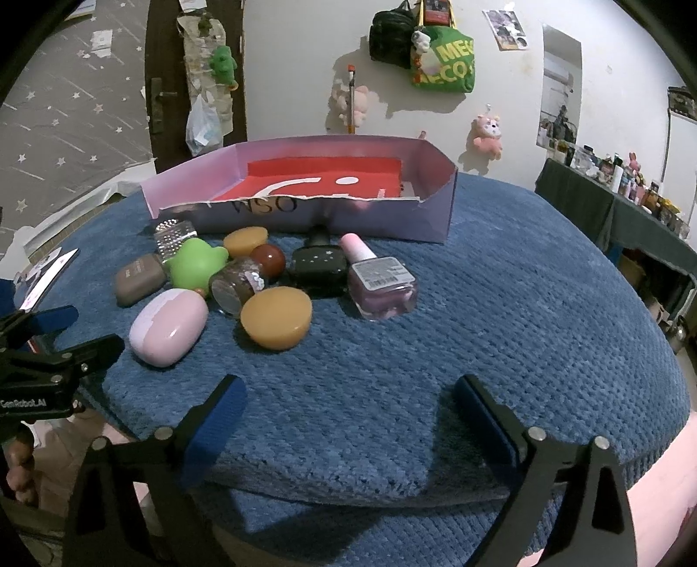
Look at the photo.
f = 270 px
Ranking the surface at (254, 87) and the surface at (241, 467) by depth, the farther comes out as the surface at (254, 87).
Ranking the surface at (398, 203) and the surface at (509, 401) by depth, the farther comes out as the surface at (398, 203).
Ranking the surface at (248, 405) and the surface at (222, 344) by depth, the farther comes out as the surface at (222, 344).
